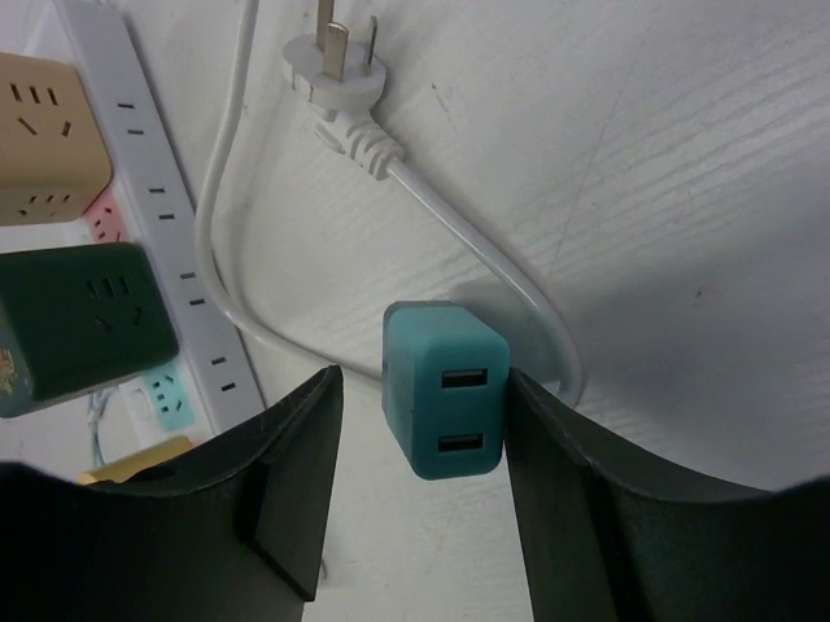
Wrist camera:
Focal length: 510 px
How far apart are the fingertips and the teal plug, in cm? Tell me briefly. 2.5 cm from the fingertips.
